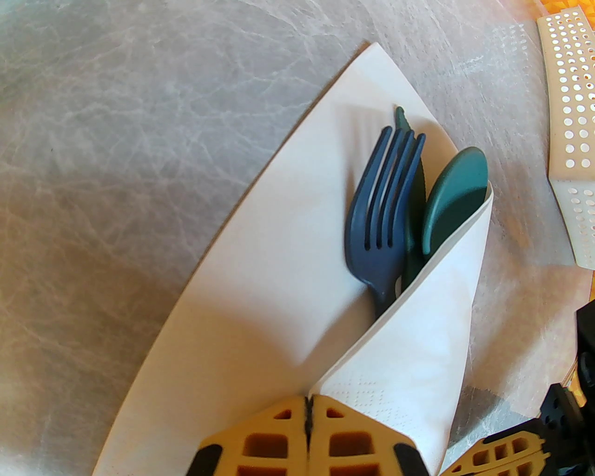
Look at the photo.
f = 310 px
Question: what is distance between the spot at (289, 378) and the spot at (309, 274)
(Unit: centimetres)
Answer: 3.3 centimetres.

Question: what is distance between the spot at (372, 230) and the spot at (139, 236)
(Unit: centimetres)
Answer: 6.5 centimetres.

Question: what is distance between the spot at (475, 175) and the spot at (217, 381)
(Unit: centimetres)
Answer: 11.2 centimetres.

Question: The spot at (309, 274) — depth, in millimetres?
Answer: 89 millimetres.

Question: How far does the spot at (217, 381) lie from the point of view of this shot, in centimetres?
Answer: 7.9 centimetres.

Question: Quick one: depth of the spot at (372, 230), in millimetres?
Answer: 92 millimetres.

